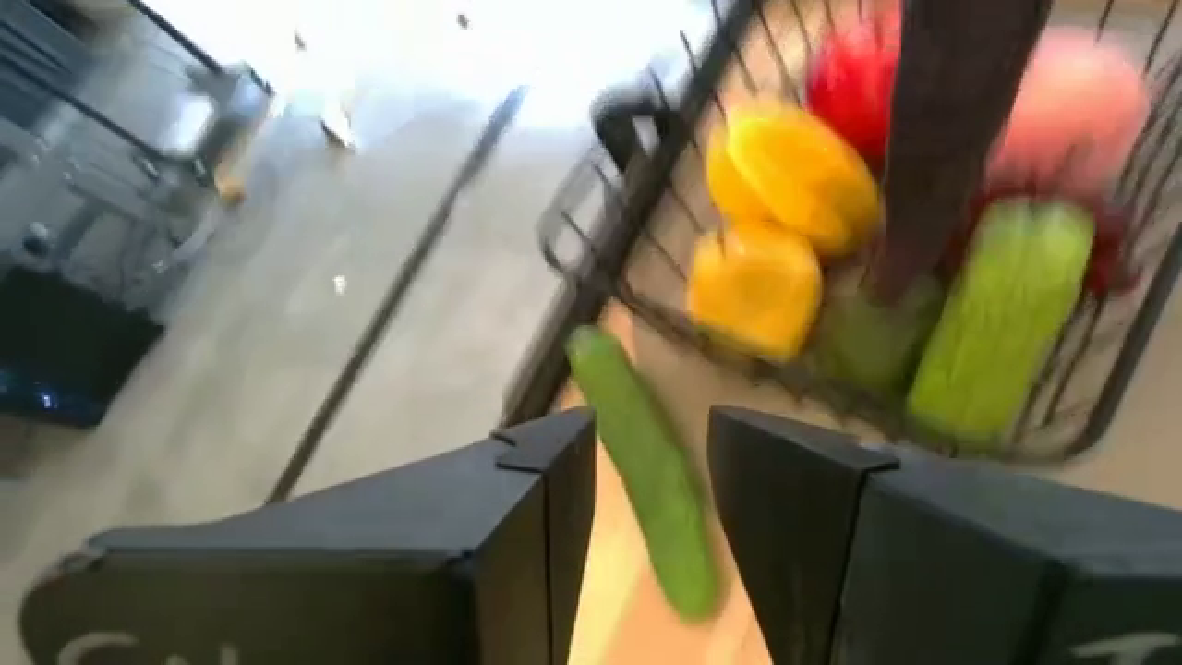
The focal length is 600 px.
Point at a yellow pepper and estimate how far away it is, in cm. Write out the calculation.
Position in the image: (752, 296)
Endpoints: (693, 264), (816, 309)
Apparent span = √((816 - 693)² + (309 - 264)²) = 131 px
True span ≈ 6.7 cm
Depth = focal length · true span / apparent span = 600 · 6.7 / 131 = 30.7 cm
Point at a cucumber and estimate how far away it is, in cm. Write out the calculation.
Position in the image: (634, 425)
Endpoints: (593, 328), (711, 613)
Apparent span = √((711 - 593)² + (613 - 328)²) = 308 px
True span ≈ 16.6 cm
Depth = focal length · true span / apparent span = 600 · 16.6 / 308 = 32.3 cm
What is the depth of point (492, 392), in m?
1.438
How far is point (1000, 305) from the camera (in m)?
0.206
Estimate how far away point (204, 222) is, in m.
2.474
